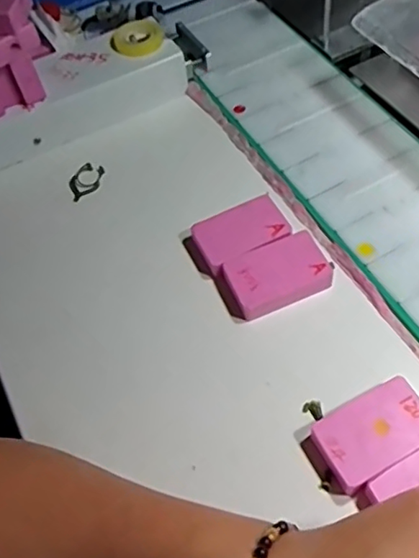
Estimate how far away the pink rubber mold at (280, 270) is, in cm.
42.2
